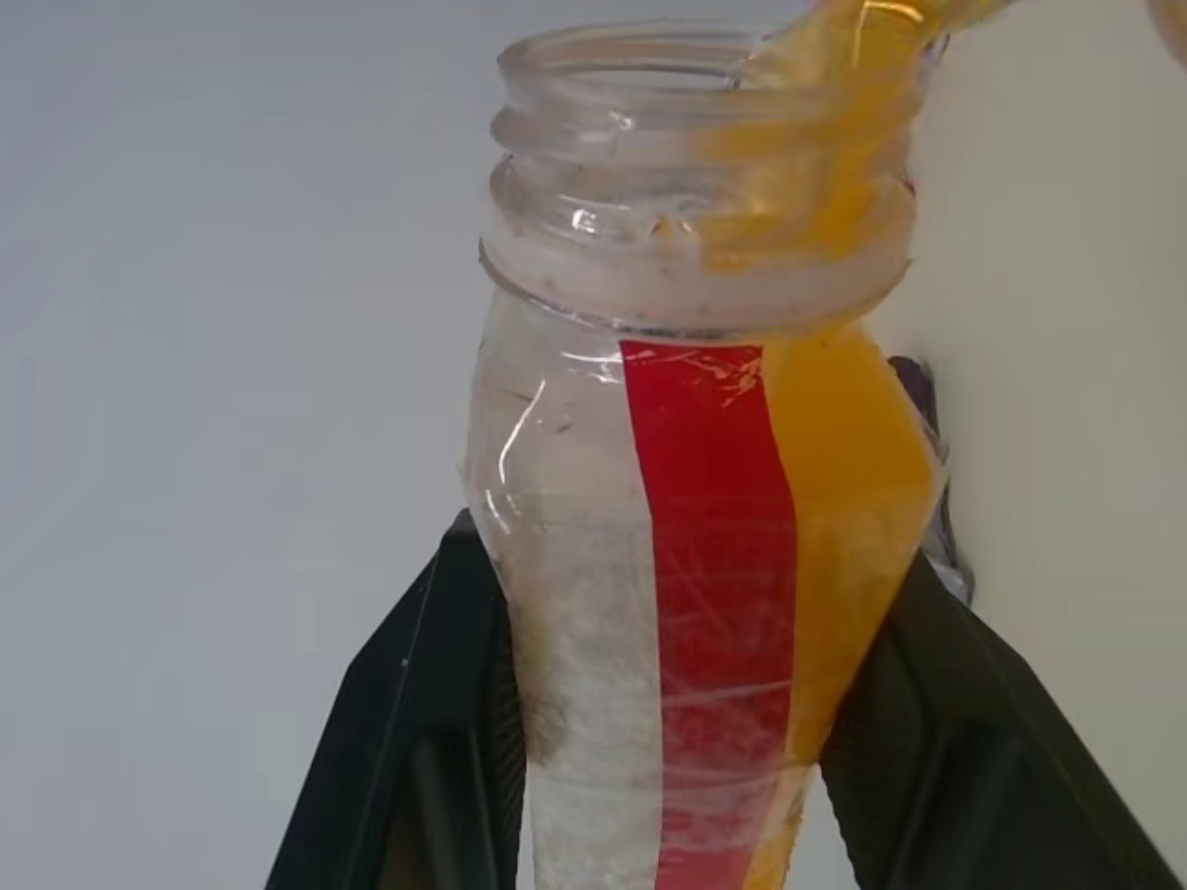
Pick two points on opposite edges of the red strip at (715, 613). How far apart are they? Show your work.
Physical size ≈ 1.1 cm
Edge pixels: (660, 617), (793, 609)
Size in pixels = √((793 - 660)² + (617 - 609)²) = 133 px
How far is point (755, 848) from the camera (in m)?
0.08
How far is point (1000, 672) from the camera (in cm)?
6.0
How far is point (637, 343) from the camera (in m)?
0.07
